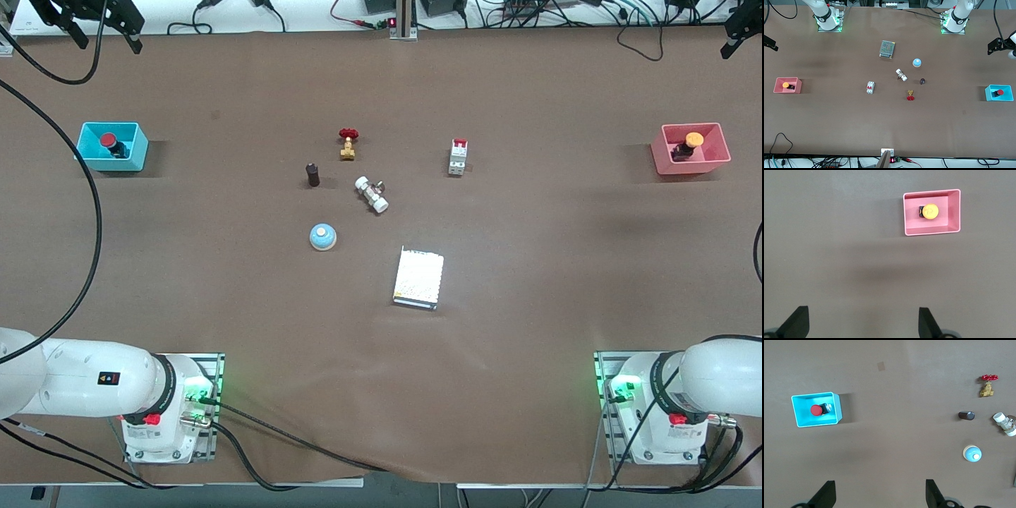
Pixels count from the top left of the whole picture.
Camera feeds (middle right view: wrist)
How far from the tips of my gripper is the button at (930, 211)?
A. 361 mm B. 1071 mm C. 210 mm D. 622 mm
A.
